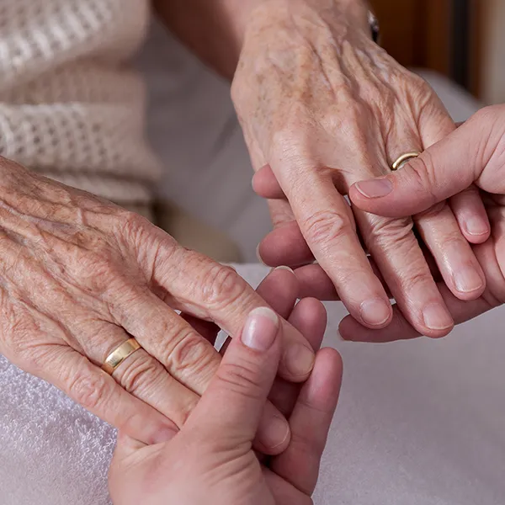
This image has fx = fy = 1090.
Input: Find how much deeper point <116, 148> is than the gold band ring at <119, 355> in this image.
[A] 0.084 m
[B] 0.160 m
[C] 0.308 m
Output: B
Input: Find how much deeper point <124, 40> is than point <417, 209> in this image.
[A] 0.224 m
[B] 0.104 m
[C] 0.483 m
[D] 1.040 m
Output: B
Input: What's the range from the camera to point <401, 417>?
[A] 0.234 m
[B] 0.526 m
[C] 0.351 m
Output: B
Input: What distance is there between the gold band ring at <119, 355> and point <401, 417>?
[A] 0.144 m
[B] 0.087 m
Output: A
